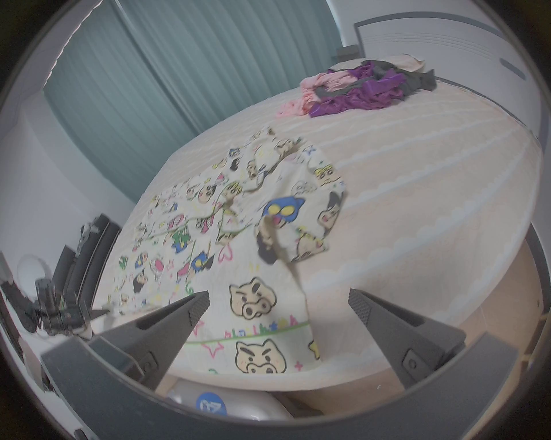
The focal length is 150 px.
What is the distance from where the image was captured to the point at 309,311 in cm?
11.7

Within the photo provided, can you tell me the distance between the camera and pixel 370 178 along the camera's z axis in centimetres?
17.7

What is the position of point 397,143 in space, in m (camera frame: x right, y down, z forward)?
(0.212, -0.132, 0.194)

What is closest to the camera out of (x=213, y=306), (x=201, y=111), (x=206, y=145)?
(x=213, y=306)

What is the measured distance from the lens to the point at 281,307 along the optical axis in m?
0.122

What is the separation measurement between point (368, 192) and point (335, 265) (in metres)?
0.105

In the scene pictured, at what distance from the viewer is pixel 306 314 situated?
113 millimetres

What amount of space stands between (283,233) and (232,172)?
0.781ft

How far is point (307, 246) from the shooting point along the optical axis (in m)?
0.148

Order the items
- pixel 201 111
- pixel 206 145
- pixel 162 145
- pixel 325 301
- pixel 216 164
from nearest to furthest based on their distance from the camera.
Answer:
1. pixel 325 301
2. pixel 216 164
3. pixel 206 145
4. pixel 201 111
5. pixel 162 145

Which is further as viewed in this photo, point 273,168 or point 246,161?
point 246,161

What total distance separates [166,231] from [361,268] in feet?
1.194

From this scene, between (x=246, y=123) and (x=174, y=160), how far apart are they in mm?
615

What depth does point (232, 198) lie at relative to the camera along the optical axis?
0.243 metres

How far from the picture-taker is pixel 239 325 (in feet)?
0.407

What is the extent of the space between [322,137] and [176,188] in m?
0.464

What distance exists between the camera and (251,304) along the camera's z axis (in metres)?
0.131

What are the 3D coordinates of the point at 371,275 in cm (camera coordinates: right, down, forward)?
(8.7, 5.0, 11.4)

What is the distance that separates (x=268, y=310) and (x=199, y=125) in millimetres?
1764

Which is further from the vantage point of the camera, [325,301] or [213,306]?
[213,306]

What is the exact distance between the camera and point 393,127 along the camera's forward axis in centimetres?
22.4

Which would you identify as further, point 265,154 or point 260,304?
point 265,154

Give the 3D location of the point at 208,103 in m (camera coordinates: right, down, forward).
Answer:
(-0.657, -1.149, 1.154)
